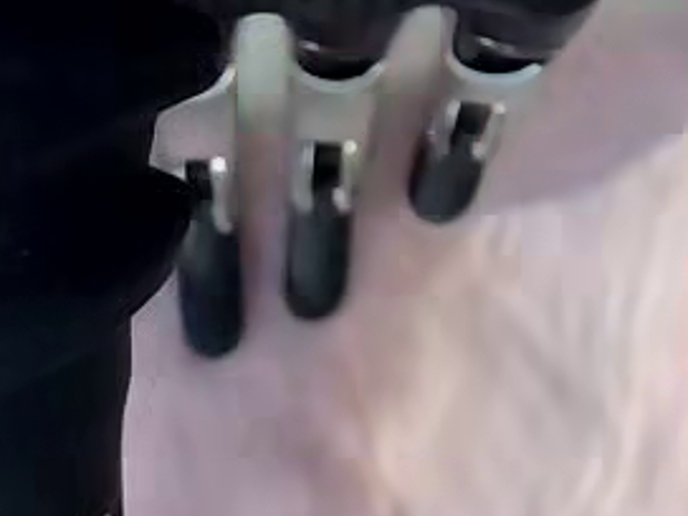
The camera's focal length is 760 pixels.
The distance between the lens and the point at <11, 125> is 5 cm.
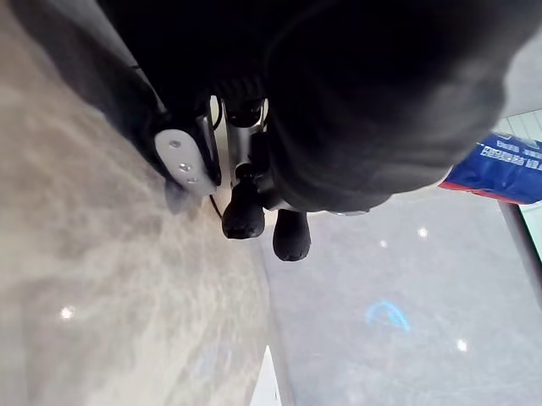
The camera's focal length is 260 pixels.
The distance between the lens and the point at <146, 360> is 7 cm.
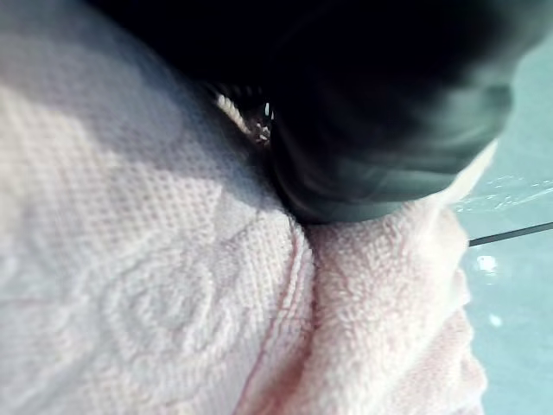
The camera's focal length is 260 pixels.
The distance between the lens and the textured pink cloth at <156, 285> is 6 cm.
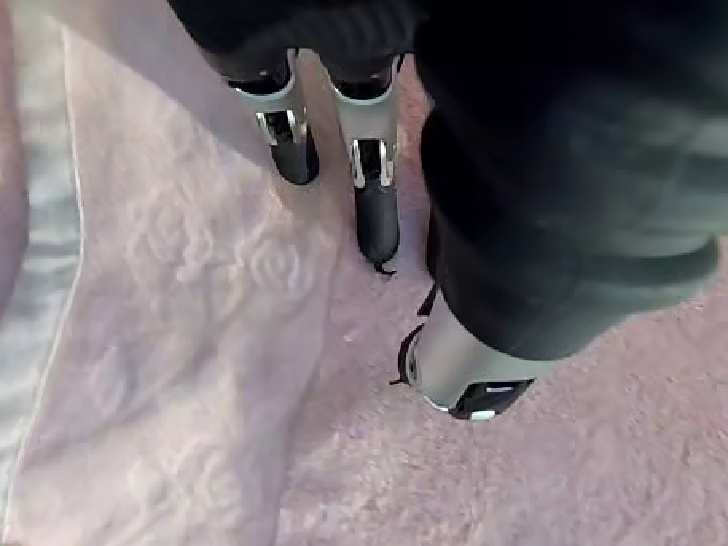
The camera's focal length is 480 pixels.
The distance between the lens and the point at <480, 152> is 6 cm.
